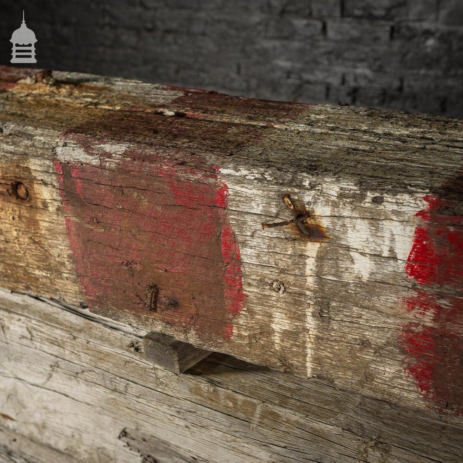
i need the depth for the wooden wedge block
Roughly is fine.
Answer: That's 118 centimetres.
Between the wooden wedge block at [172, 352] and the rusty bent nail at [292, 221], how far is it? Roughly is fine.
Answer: They're about 31 centimetres apart.
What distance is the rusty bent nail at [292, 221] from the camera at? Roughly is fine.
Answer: Its depth is about 98 centimetres.
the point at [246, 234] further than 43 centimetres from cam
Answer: Yes.
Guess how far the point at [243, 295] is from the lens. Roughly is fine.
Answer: Looks like 107 centimetres.
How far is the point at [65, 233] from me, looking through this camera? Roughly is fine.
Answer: It's about 118 centimetres away.
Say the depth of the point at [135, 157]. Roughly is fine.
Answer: About 108 centimetres from the camera.
